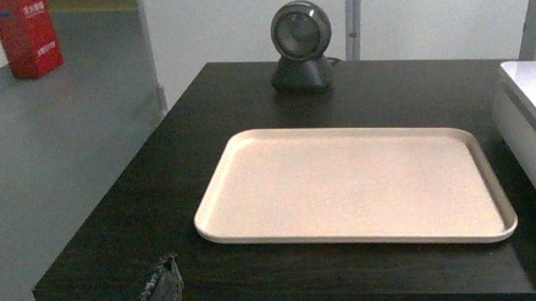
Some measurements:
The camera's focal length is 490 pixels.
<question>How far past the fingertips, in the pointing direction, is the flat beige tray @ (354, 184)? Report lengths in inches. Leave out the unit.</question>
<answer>14.6</answer>
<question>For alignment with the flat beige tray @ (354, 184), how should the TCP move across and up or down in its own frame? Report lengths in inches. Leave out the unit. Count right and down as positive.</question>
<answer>(0.6, 8.3)</answer>
